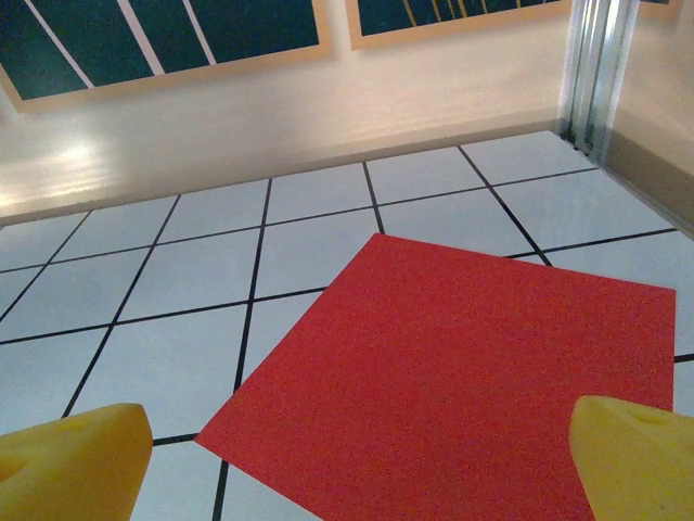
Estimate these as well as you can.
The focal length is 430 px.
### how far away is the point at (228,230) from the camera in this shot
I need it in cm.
About 38.0 cm.

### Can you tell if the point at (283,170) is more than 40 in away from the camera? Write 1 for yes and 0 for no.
0

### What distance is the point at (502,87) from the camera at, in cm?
44.7 cm or so.

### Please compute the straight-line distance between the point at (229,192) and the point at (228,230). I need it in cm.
I get 7.7 cm.

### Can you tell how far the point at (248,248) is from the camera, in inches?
I'd estimate 13.9 in.

